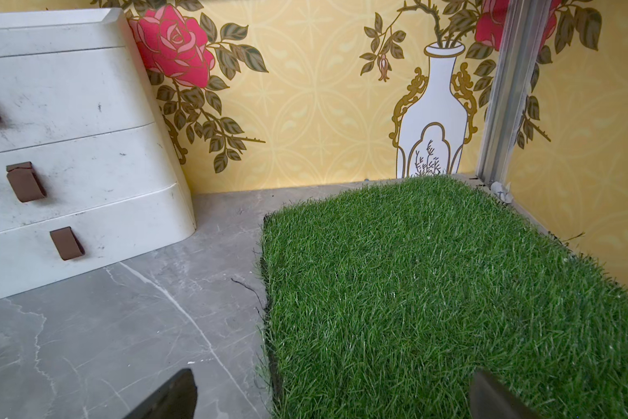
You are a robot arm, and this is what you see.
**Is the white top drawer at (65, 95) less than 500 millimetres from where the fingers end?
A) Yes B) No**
A) Yes

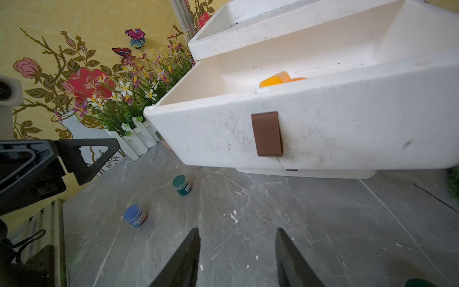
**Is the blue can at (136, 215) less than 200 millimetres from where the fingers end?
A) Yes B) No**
B) No

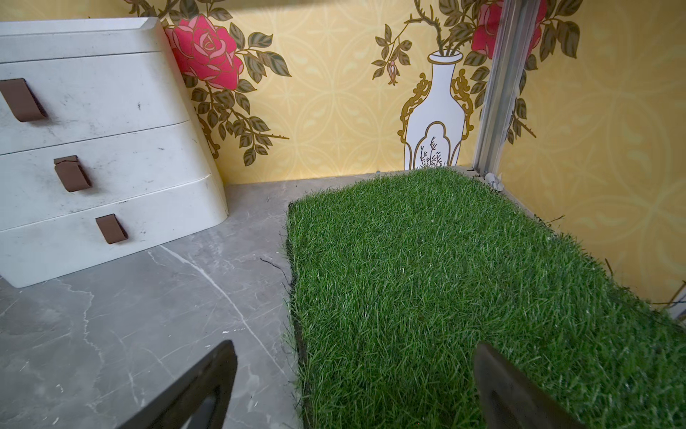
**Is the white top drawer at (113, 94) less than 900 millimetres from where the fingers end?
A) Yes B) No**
A) Yes

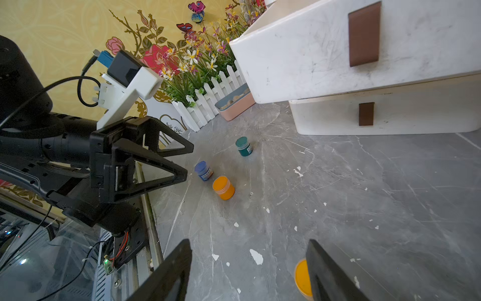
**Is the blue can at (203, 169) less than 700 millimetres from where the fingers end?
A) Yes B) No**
A) Yes

